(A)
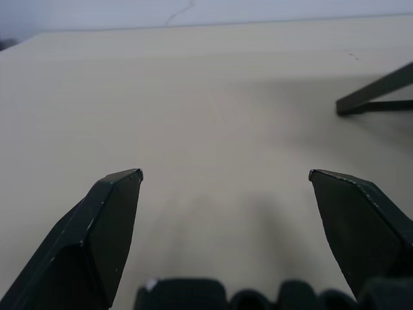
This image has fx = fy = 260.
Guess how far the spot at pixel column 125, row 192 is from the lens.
approximately 3 in
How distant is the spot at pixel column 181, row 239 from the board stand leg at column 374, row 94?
approximately 7 in
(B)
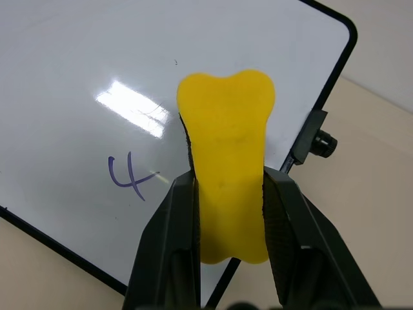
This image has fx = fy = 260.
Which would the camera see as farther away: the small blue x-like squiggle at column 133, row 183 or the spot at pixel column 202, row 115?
the small blue x-like squiggle at column 133, row 183
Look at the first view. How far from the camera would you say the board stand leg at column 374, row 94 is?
approximately 7 in
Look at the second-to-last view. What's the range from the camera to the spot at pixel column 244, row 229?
approximately 5 in
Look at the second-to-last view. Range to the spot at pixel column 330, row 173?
approximately 4 in
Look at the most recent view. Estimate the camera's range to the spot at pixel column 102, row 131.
approximately 5 in
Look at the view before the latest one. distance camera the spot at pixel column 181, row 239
approximately 5 in
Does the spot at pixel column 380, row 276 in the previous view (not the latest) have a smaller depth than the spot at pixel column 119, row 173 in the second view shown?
yep
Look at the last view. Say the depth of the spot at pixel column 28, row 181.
approximately 5 in
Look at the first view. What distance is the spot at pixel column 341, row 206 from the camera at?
approximately 3 in
